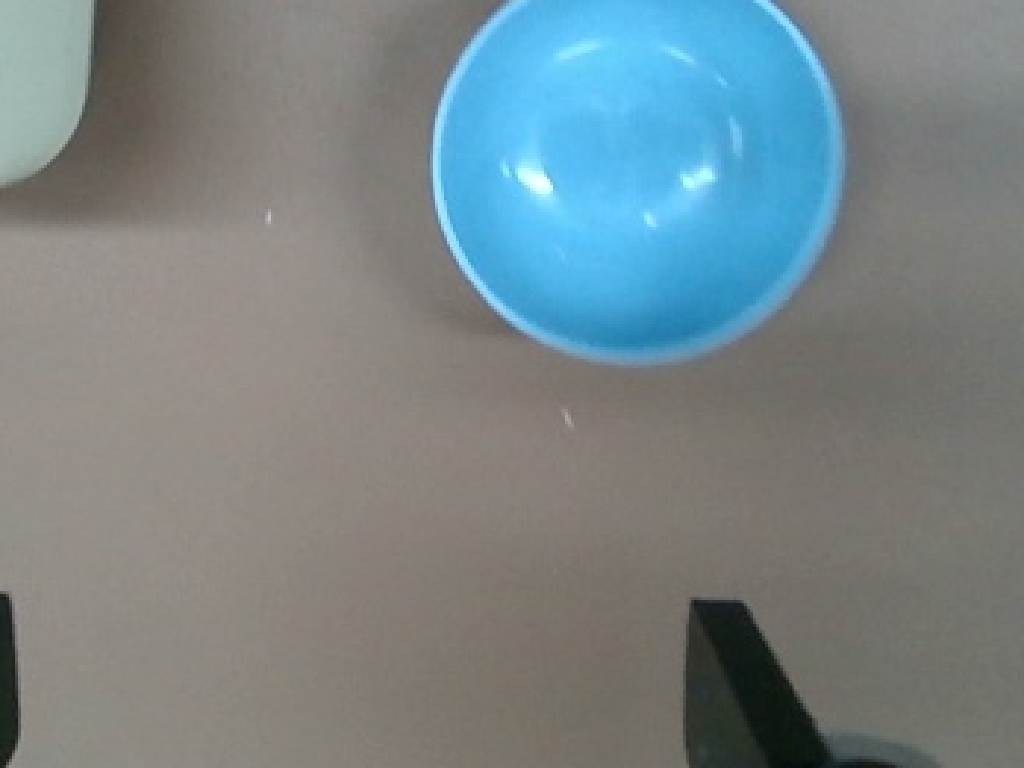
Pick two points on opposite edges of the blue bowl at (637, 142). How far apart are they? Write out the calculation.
Physical size ≈ 13.7 cm
Edges: (434, 160), (843, 160)
Apparent size = 843 - 434 = 409 px
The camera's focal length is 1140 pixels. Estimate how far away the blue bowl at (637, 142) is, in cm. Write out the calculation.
Distance = focal length · physical size / apparent size = 1140 · 13.7 / 409 = 38.2 cm
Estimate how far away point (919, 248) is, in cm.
43.4
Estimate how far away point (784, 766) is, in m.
0.113
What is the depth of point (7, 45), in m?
0.323
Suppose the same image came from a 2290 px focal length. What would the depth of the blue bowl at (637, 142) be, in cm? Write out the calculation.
Distance = focal length · physical size / apparent size = 2290 · 13.7 / 409 = 76.7 cm
